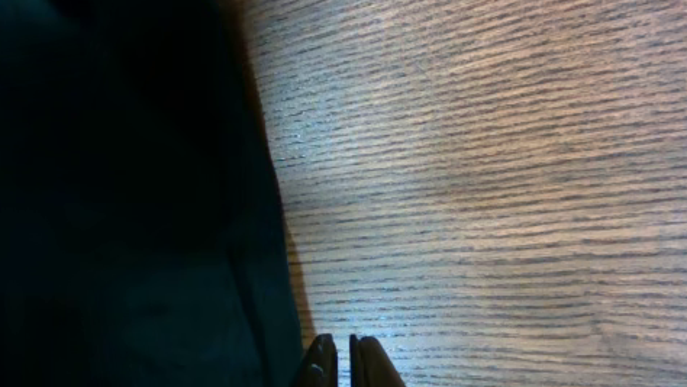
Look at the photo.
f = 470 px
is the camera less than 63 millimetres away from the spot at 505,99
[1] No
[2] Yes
1
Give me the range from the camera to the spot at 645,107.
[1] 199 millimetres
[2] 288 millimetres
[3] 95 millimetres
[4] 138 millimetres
3
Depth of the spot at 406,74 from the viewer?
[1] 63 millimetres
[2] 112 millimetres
2
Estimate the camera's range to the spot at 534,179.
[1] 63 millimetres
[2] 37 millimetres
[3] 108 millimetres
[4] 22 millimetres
3
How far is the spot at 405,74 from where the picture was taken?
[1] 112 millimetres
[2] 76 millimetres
1
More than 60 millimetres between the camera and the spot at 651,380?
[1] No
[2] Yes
2
